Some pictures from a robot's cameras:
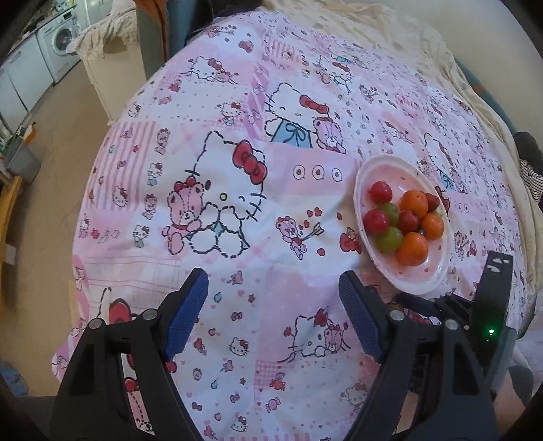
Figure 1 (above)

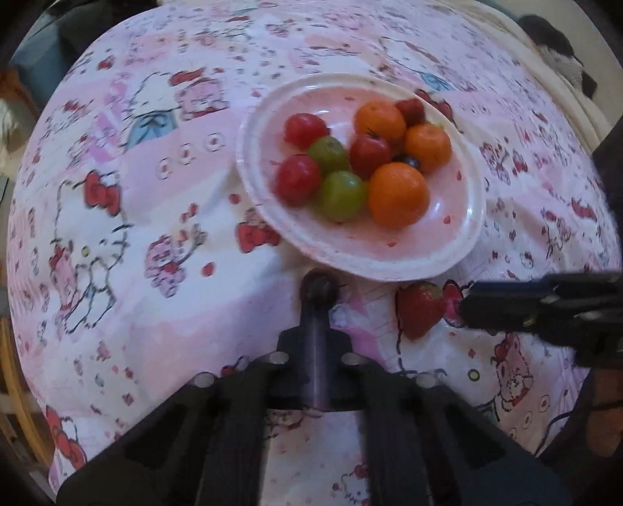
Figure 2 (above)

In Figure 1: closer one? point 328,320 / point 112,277 point 112,277
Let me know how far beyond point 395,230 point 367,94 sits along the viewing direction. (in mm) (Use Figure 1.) 128
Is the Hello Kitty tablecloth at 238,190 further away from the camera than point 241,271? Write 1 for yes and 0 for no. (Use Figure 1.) 1
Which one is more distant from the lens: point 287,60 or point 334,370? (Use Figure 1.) point 287,60
